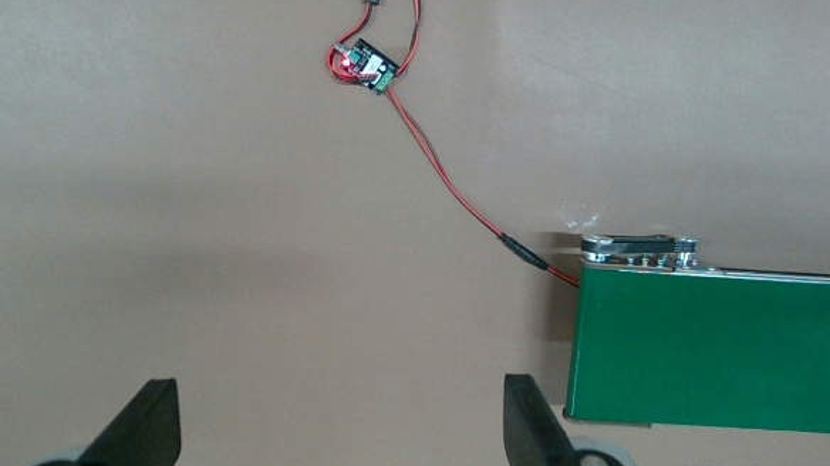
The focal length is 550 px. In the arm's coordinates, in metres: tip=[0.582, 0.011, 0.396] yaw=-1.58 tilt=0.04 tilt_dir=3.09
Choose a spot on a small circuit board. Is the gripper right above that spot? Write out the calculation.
Small circuit board: pixel (370, 64)
Going straight down, the gripper lands at: (370, 191)
Error right in the image ≈ 0.002 m
Error up in the image ≈ 0.127 m
Image right, in the arm's axes = (cos(yaw), sin(yaw)) = (cos(-1.58), sin(-1.58)) = (-0.009, -1.000)
Image up, in the arm's axes = (-sin(yaw), cos(yaw)) = (1.000, -0.009)
Move = error right × image right + error up × image up = 0.002 × (-0.009, -1.000) + 0.127 × (1.000, -0.009) = (0.127, -0.003) m
Goal = tip + move = (0.582, 0.011) + (0.127, -0.003) = (0.709, 0.008) m
Distance to move = √(0.127² + (-0.003)²) = 0.127 m
Lined up (within 0.02 m)? 0.127 ≥ 0.02, so no
